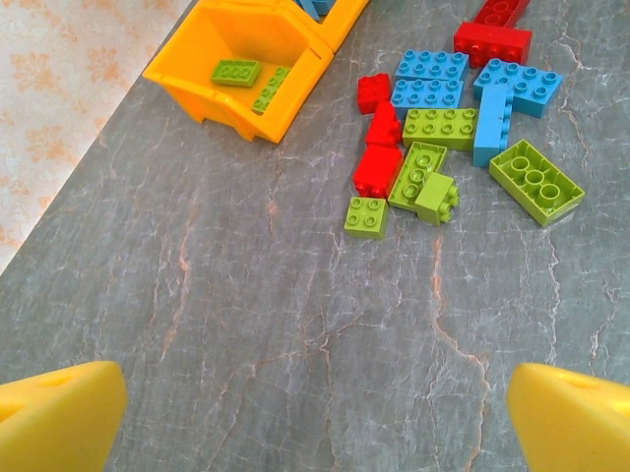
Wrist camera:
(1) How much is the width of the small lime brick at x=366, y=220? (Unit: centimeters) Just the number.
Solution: 3.4
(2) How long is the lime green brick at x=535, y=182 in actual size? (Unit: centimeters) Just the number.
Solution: 6.6
